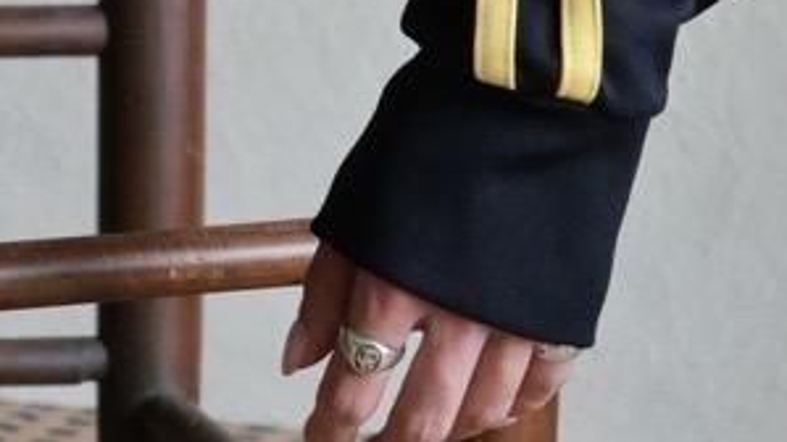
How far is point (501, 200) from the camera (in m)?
1.566
